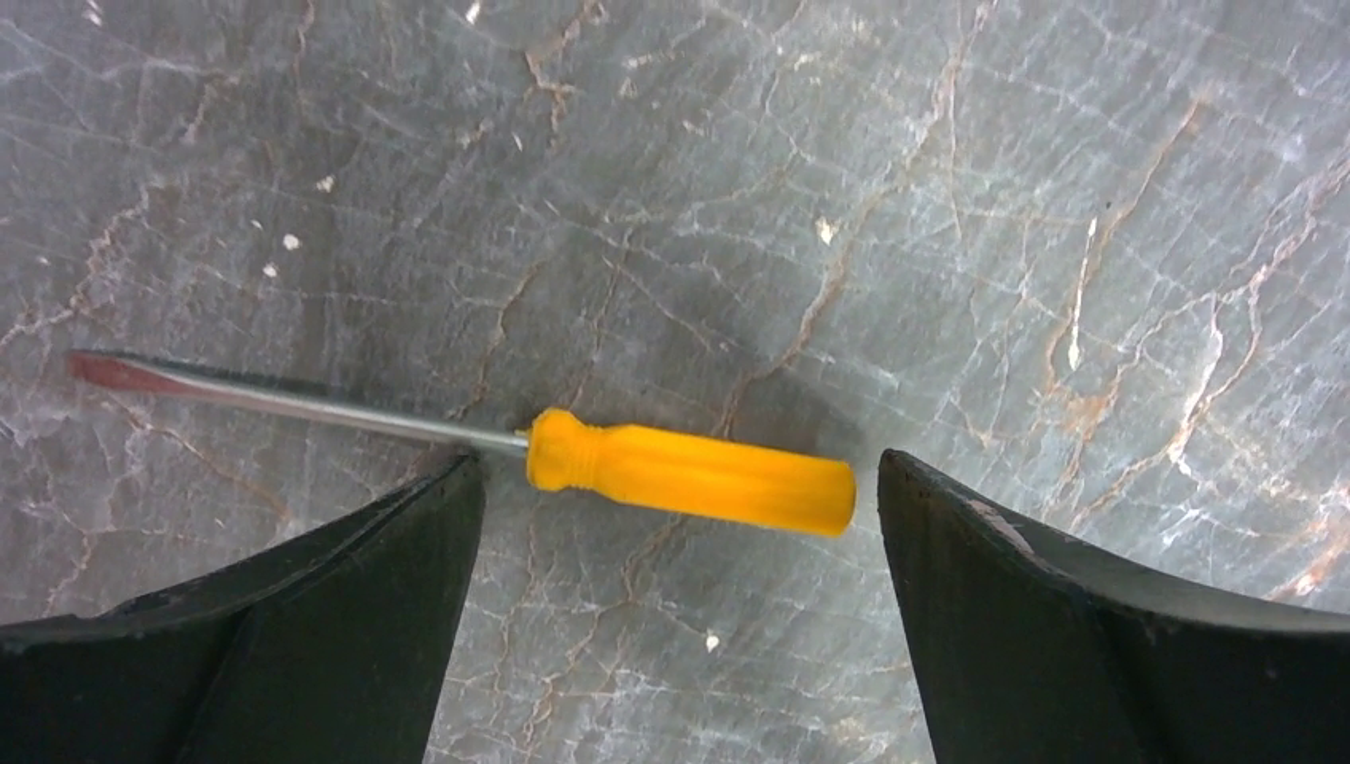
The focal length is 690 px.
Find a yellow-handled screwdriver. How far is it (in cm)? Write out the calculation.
Location: (667, 470)
Edge pixels: (68, 368), (853, 500)
Apparent size = √((853 - 68)² + (500 - 368)²) = 796 px
Actual size ≈ 16.1 cm
Distance from the camera = focal length · actual size / apparent size = 690 · 16.1 / 796 = 14.0 cm
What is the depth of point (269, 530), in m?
0.154
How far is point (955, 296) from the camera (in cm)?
14.5
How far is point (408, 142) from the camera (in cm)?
12.5
